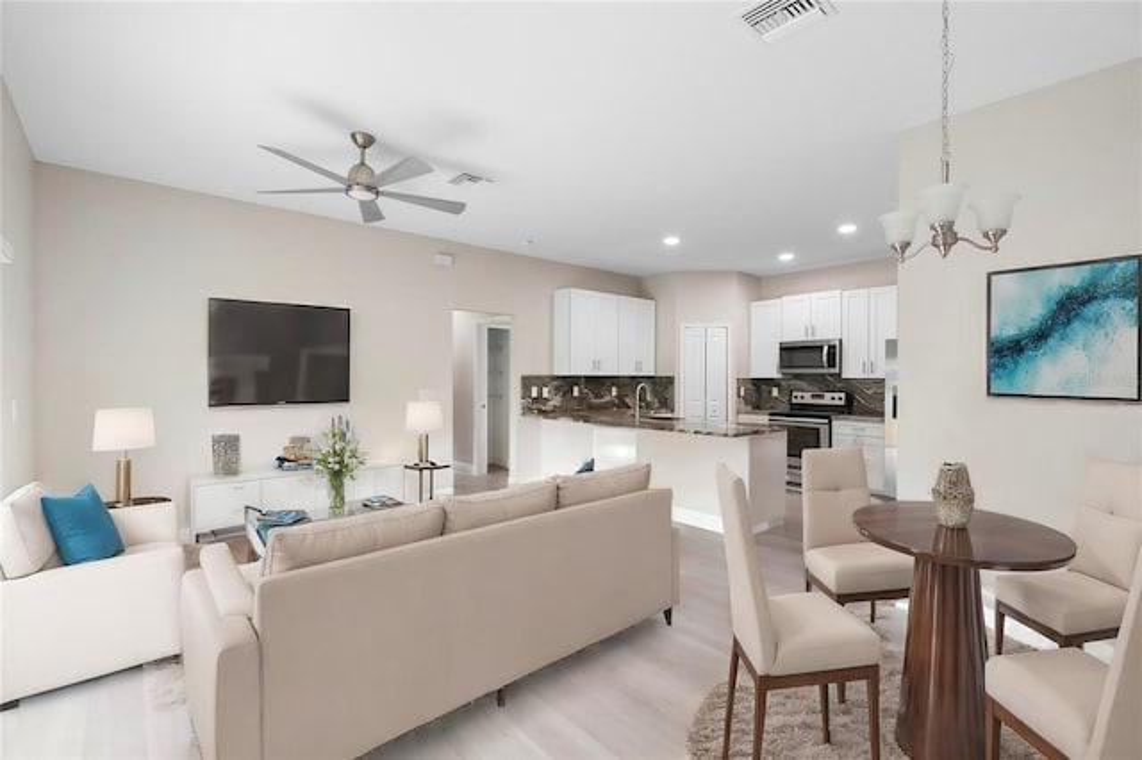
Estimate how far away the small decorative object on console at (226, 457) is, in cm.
460.2
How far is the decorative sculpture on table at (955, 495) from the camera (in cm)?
204.5
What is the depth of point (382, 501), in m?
4.100
